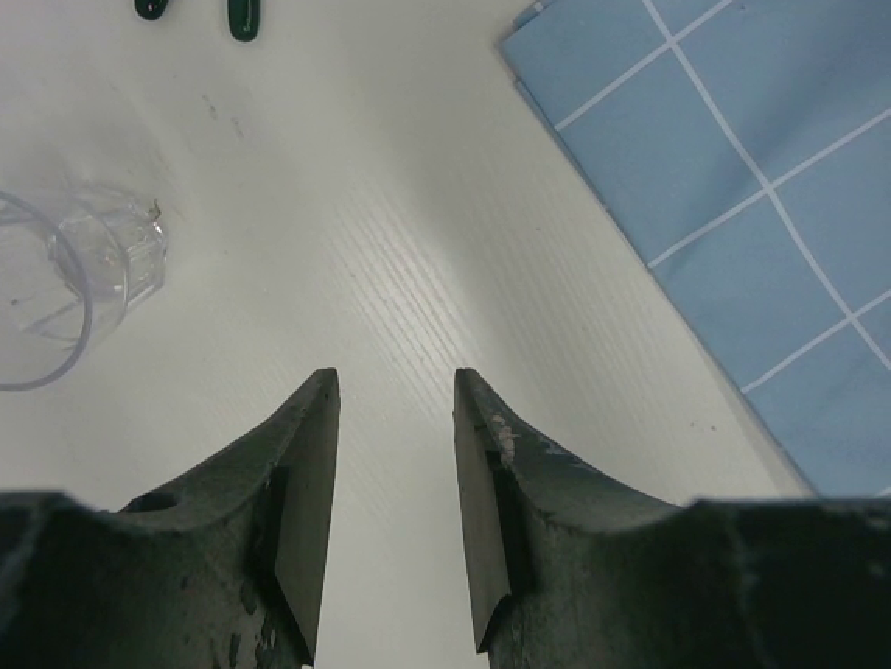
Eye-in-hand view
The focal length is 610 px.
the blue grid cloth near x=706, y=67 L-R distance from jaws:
5.6 in to the right.
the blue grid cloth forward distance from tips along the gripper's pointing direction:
6.9 in.
